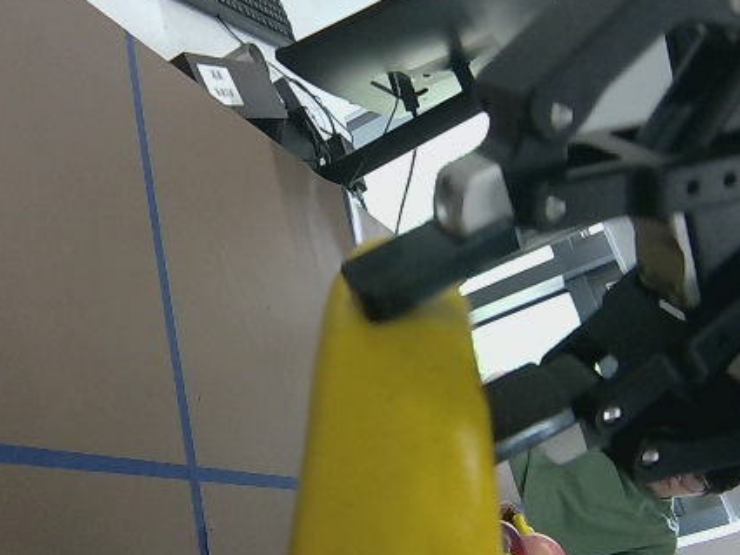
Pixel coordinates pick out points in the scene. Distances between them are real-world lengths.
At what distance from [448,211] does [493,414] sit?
0.073 meters

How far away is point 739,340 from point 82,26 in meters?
0.577

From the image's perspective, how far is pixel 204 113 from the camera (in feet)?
2.569

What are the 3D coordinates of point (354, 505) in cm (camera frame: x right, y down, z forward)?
(-0.4, 5.0, 17.8)

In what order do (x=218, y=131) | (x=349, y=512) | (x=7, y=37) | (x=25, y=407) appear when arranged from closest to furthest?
(x=349, y=512) → (x=25, y=407) → (x=7, y=37) → (x=218, y=131)

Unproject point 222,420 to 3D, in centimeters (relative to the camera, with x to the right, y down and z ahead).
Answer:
(-11.3, 10.9, 61.0)

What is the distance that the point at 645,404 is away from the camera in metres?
0.240

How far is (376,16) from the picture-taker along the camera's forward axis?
0.914 metres

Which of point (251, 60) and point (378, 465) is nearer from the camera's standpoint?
point (378, 465)

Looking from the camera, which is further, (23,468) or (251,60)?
(251,60)

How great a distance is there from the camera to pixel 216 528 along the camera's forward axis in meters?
0.553

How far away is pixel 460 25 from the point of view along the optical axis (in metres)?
1.016

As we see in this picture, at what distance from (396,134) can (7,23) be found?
2.148ft

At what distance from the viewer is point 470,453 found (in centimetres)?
18.8

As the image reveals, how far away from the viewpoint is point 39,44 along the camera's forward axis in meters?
0.580

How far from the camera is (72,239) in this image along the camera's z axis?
530mm

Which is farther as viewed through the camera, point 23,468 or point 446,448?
point 23,468

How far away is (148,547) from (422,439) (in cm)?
35.5

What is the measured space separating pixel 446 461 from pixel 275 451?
498 mm

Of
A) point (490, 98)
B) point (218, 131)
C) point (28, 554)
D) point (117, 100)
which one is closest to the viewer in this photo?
point (490, 98)

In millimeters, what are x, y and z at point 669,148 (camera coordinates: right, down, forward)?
(76, -33, 211)

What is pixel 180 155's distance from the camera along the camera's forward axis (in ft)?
2.326
